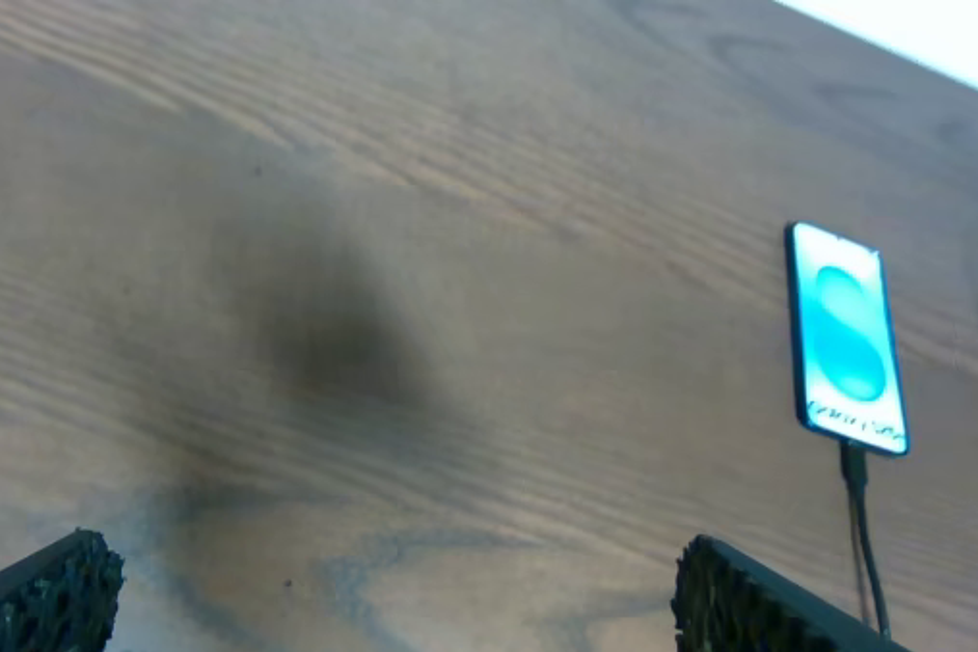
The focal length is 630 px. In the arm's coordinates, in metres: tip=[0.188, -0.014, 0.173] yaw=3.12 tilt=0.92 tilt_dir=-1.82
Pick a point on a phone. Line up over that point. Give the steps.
Phone: at (849, 388)
Spot straight below the gripper: (267, 611)
Gap right in the picture ≈ 0.346 m
Gap up in the picture ≈ 0.133 m
Picture right, in the arm's axes = (cos(yaw), sin(yaw)) = (cos(3.12), sin(3.12)) = (-1.000, 0.022)
Picture up, in the arm's axes = (-sin(yaw), cos(yaw)) = (-0.022, -1.000)
Move = gap right × picture right + gap up × picture up = 0.346 × (-1.000, 0.022) + 0.133 × (-0.022, -1.000) = (-0.349, -0.125) m
Goal = tip + move = (0.188, -0.014) + (-0.349, -0.125) = (-0.161, -0.139) m
Length of the move = √((-0.349)² + (-0.125)²) = 0.371 m
Lined up already (within 0.02 m)? 0.371 ≥ 0.02, so no
